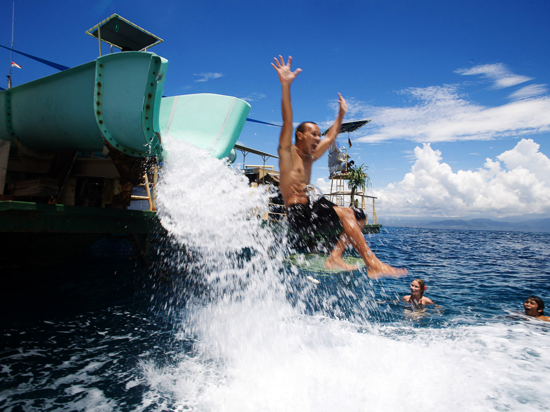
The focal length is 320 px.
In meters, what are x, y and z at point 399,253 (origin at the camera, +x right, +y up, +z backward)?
(8.88, -3.36, -22.54)

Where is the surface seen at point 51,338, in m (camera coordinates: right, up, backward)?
(-3.15, -1.87, -4.52)

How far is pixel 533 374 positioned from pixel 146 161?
6.04 m

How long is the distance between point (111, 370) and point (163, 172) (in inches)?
121

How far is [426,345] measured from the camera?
4895 mm

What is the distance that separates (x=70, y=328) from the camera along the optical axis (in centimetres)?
493

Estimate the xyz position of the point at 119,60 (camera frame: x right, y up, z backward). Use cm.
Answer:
(-194, 182, -400)

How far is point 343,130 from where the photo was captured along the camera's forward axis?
5938 mm

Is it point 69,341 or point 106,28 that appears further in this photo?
point 106,28

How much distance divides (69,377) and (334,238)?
340cm

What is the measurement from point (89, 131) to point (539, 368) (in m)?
6.69

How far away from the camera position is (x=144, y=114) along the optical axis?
13.3 feet

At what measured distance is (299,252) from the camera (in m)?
17.1

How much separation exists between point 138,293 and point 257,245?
3228 millimetres

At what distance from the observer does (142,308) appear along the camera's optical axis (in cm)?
620

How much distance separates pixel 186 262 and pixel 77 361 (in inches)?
311

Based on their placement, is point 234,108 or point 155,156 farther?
point 234,108

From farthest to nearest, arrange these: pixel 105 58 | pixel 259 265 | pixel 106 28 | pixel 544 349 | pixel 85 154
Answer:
1. pixel 259 265
2. pixel 106 28
3. pixel 85 154
4. pixel 544 349
5. pixel 105 58

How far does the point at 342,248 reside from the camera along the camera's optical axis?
4.19 m

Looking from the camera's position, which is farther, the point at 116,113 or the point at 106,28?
the point at 106,28

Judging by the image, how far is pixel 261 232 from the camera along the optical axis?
8996mm

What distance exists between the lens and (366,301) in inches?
323

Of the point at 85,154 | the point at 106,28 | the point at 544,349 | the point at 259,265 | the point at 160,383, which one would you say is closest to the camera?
the point at 160,383
